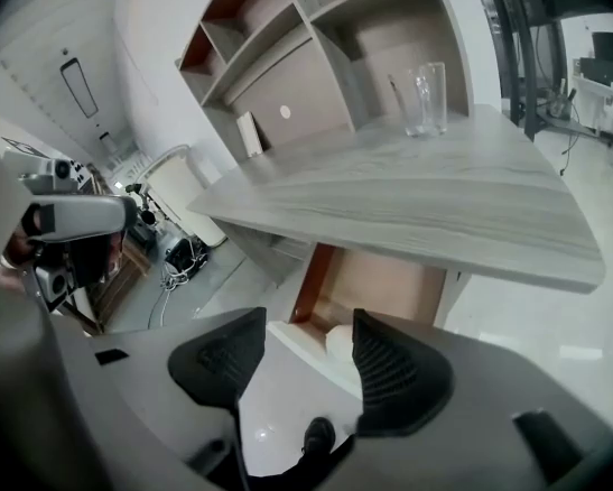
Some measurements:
From where this photo was taken, how far away is the grey wood-grain bench seen at <424, 191>? In millimetres, please. If something is missing from the image, reply null.
Answer: 121 mm
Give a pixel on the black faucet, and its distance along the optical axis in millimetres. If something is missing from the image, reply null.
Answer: null
